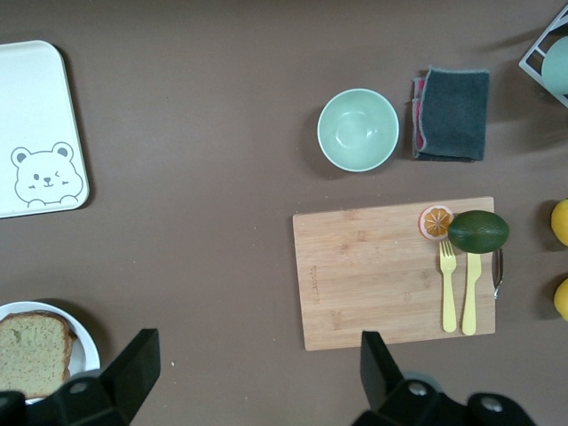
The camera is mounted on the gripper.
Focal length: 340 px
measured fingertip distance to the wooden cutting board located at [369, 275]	43.7 centimetres
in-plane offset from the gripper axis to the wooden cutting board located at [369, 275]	right by 15.4 centimetres; down by 8.9 centimetres
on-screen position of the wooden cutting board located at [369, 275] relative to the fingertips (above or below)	above
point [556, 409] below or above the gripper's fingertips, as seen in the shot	below
